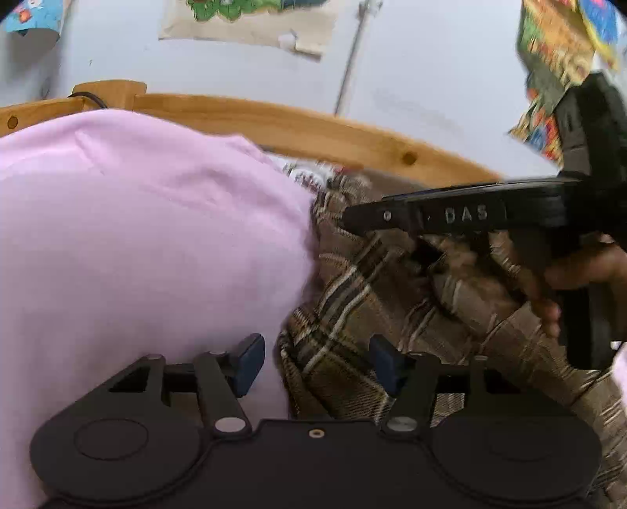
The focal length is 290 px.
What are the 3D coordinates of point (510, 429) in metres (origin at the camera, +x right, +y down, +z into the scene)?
(0.045, 0.037, 0.050)

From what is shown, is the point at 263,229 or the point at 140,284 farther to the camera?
the point at 263,229

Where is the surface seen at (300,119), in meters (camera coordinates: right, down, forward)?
(-0.020, -0.189, 0.337)

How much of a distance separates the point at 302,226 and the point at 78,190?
0.165m

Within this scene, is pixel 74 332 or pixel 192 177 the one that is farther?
pixel 192 177

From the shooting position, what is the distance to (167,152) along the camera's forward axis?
0.520 feet

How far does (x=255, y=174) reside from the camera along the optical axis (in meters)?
0.204

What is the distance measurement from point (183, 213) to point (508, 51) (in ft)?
1.913

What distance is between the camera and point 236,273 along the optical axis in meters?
0.167

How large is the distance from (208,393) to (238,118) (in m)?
0.344

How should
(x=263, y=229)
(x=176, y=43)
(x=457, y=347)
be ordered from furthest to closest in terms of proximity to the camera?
(x=176, y=43)
(x=457, y=347)
(x=263, y=229)

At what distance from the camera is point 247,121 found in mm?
329

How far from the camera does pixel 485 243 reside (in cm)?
39.5

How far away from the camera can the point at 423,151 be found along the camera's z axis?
37.0cm

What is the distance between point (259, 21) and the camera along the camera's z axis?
0.994ft

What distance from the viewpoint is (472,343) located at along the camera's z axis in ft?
0.839

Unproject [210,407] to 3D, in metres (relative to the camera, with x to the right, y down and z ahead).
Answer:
(-0.027, 0.035, 0.066)

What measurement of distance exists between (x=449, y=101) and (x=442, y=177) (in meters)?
0.146

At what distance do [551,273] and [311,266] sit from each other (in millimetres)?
165

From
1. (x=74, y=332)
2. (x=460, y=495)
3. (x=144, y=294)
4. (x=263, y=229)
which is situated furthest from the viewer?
(x=263, y=229)

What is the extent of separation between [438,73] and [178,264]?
0.470 meters

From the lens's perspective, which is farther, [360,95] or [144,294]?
[360,95]

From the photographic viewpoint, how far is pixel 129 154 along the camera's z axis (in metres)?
0.143
